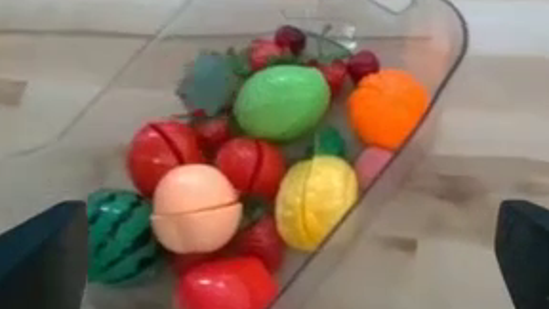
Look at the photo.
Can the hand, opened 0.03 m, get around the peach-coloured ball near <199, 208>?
no
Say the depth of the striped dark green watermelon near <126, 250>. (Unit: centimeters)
37
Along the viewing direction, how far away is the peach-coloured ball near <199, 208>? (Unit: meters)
0.35
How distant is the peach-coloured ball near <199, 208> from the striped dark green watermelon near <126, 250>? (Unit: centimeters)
6
